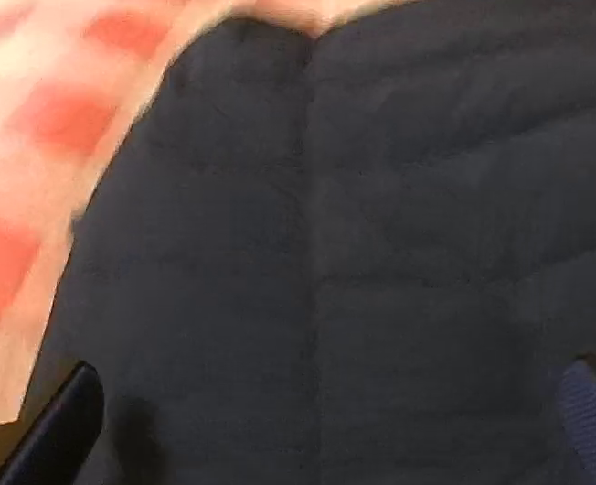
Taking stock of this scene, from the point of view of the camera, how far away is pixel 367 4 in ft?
1.248

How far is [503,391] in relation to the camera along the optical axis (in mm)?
138

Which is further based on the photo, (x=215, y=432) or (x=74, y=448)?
(x=215, y=432)

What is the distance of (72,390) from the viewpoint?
0.352 ft

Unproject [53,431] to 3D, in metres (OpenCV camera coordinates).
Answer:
(-0.046, 0.036, 0.096)

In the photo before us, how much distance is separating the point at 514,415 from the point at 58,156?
243 mm

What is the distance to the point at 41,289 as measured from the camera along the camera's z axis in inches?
8.56

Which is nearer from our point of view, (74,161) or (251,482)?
(251,482)

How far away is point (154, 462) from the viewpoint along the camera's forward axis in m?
0.129

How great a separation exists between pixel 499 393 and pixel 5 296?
188 mm

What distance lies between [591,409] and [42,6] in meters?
0.442

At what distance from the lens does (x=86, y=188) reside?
10.39 inches

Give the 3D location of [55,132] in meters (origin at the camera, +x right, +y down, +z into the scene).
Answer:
(-0.132, -0.058, 0.281)

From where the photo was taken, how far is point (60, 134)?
28.2 cm

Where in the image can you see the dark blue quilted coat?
(518, 264)

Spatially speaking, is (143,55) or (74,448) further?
(143,55)

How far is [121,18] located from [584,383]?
390mm

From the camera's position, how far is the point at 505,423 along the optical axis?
5.16 inches
